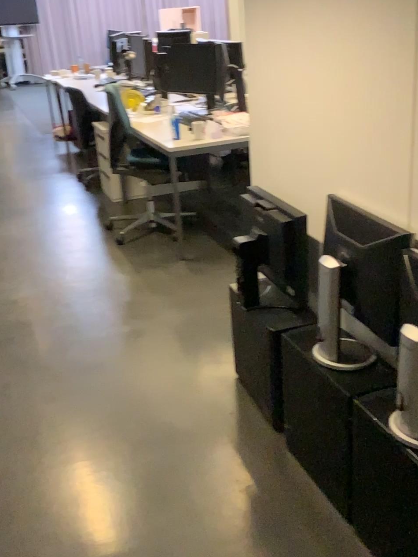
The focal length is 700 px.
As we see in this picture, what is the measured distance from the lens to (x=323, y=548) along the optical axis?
210 cm

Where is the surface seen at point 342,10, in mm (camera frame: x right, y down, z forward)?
(401, -802, 2087)

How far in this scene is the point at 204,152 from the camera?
438 cm

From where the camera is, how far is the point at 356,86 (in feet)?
6.91

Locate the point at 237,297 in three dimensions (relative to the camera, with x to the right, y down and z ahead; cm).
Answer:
(11, 7, 268)

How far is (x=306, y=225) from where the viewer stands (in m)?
2.57

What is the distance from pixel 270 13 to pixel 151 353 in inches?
63.9

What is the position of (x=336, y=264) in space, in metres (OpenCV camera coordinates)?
(0.38, -0.04, 2.10)

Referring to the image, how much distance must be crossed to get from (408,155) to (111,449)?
1.53 metres

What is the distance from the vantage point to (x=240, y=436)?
268 cm

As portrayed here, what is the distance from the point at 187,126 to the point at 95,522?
295cm

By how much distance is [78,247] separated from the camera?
4.83 meters

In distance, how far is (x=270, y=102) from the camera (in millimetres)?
2691

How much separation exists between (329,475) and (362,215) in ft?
2.81

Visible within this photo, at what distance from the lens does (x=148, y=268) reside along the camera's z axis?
14.5 feet

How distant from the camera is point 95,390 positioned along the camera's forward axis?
10.0 ft

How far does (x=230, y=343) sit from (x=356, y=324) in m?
1.18
